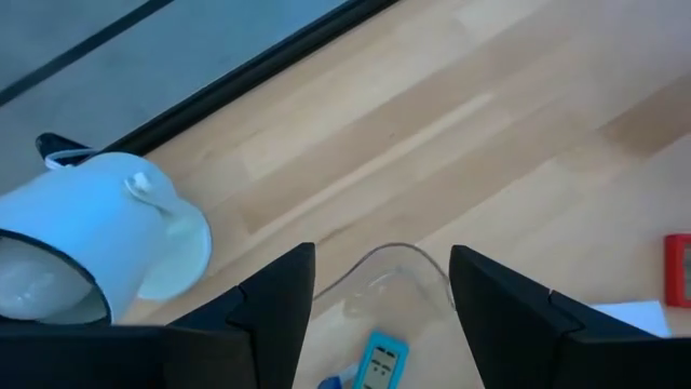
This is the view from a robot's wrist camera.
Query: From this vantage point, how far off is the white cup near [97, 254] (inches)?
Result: 7.9 inches
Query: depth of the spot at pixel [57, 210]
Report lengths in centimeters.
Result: 20.2 centimeters
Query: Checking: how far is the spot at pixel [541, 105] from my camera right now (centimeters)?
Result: 35.2 centimeters
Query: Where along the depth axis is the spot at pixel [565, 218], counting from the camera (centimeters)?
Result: 32.4 centimeters
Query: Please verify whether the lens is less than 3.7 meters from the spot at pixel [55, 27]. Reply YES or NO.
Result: YES
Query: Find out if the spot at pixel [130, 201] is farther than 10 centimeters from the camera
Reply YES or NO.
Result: YES
